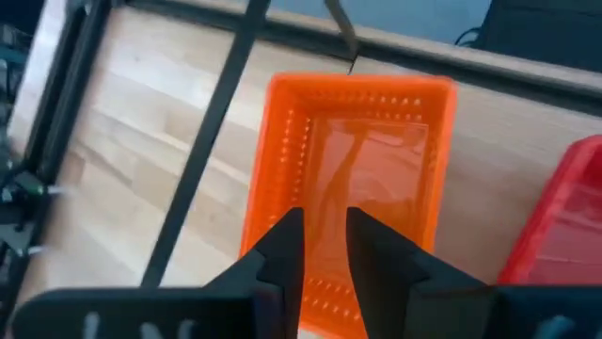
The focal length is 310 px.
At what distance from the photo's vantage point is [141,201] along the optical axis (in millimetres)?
411

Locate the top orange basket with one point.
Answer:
(353, 179)

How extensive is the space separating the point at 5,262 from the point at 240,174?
0.48 metres

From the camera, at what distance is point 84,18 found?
485mm

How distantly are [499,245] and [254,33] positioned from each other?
0.32 metres

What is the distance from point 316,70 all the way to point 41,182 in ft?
1.59

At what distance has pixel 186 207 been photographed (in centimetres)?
37.7

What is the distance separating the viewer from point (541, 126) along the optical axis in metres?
0.20

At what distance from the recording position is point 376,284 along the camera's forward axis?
79 millimetres

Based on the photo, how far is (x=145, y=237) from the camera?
403 millimetres

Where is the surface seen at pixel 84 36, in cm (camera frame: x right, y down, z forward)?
(-34.4, -21.0, 47.5)

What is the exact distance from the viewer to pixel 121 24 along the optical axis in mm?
459

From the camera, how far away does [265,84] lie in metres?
0.34

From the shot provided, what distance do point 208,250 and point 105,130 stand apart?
0.26 m

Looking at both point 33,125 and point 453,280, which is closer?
point 453,280

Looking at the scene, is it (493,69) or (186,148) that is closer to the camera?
(493,69)

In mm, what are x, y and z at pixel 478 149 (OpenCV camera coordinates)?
(130, -14, 219)

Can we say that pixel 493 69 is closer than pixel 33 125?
Yes
